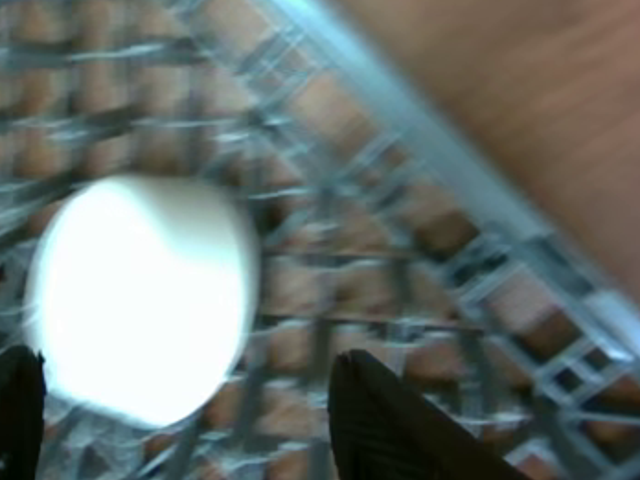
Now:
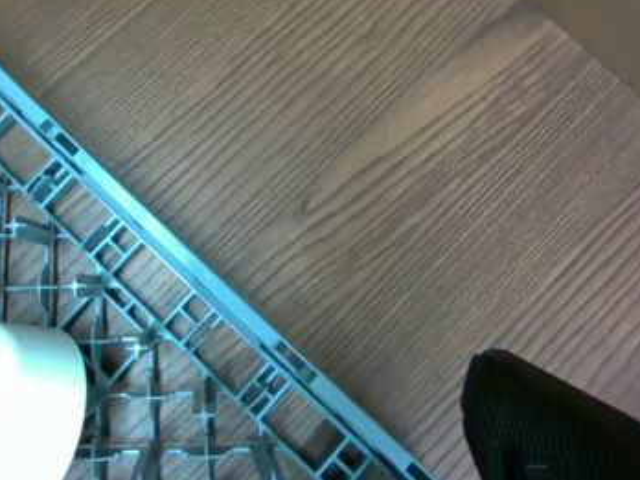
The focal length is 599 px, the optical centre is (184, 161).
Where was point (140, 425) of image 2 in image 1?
[306, 289]
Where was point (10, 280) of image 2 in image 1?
[138, 110]
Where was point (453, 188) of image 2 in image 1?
out of view
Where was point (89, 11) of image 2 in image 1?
out of view
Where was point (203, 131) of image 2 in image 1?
out of view
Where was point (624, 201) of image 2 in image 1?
out of view
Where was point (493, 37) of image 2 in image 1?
out of view
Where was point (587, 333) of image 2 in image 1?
out of view
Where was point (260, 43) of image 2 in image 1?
out of view
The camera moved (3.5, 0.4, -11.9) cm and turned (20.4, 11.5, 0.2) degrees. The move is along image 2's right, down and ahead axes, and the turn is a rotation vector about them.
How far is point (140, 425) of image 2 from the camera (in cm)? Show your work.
Match in image 1: (306, 289)
Lens distortion: small
Without the rotation = (306, 289) rotated by (-20.4, -11.5, -0.2) degrees = (193, 536)
Disparity in y = 536 − 425 = 111 px
Pixels from centre = 536 − 161 = 375 px
Depth = (focal length × move down − pixels from centre × move ahead) / disparity = (599 × 0.4 − 375 × (-11.9)) / 111 = (239.6 − (-4462.5)) / 111 = 4702.1 / 111 = 42.4 cm
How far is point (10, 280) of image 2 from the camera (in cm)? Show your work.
Match in image 1: (138, 110)
Lens distortion: small
Without the rotation = (138, 110) rotated by (-20.4, -11.5, -0.2) degrees = (8, 331)
Disparity in y = 331 − 280 = 51 px
Pixels from centre = 331 − 161 = 170 px
Depth = (focal length × move down − pixels from centre × move ahead) / disparity = (599 × 0.4 − 170 × (-11.9)) / 51 = (239.6 − (-2023)) / 51 = 2262.6 / 51 = 44.4 cm
